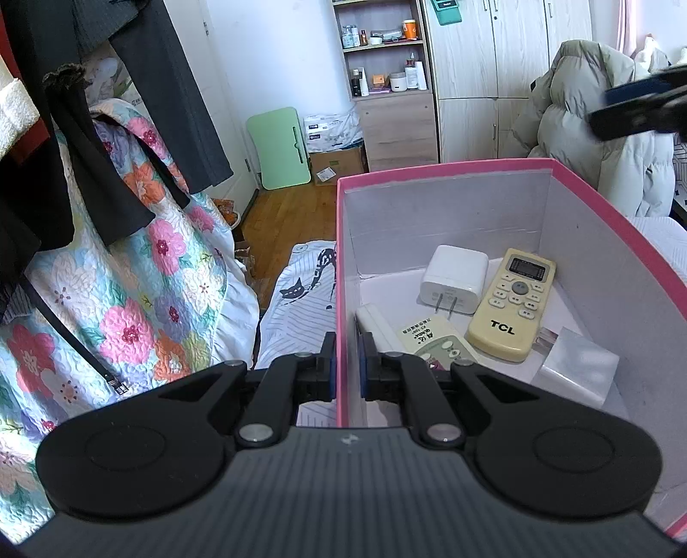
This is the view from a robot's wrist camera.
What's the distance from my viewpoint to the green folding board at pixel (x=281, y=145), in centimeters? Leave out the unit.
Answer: 218.1
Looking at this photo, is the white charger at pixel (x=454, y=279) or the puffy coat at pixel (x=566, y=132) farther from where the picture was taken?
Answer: puffy coat
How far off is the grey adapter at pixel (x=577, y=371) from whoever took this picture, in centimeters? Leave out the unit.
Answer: 16.8
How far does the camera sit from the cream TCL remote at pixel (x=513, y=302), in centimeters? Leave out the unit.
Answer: 24.3
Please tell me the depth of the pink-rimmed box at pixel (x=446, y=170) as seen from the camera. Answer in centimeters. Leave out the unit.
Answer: 25.1
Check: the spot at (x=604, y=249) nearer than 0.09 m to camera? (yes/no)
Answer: No.
